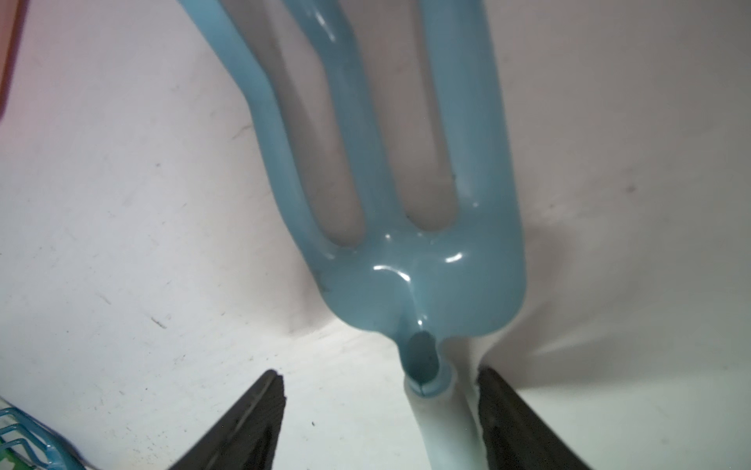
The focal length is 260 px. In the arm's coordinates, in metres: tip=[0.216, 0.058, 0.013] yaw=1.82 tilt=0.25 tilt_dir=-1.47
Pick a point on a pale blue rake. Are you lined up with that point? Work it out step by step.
Pale blue rake: at (406, 264)
Going straight down, the gripper lands at: (383, 361)
Offset right in the picture ~ 0.008 m
Offset up in the picture ~ 0.047 m
Picture right, in the arm's axes = (cos(yaw), sin(yaw)) = (cos(1.82), sin(1.82)) = (-0.247, 0.969)
Picture up, in the arm's axes = (-sin(yaw), cos(yaw)) = (-0.969, -0.247)
Move = offset right * picture right + offset up * picture up = 0.008 * (-0.247, 0.969) + 0.047 * (-0.969, -0.247) = (-0.048, -0.004) m
New position = tip + move = (0.216, 0.058) + (-0.048, -0.004) = (0.168, 0.054) m
Distance to move = sqrt((-0.048)**2 + (-0.004)**2) = 0.048 m
Lined up (within 0.02 m)? 0.048 >= 0.02, so no
